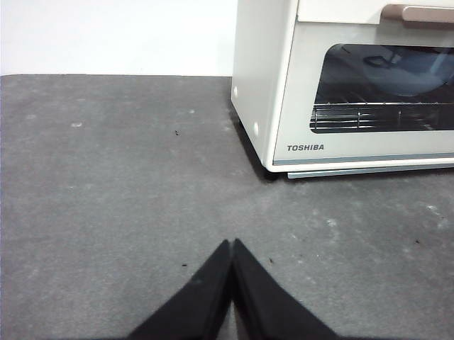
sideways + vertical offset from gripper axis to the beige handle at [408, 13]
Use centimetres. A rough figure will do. right by 14 cm / up by 10 cm
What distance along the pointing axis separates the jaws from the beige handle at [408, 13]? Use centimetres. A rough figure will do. approximately 17 cm
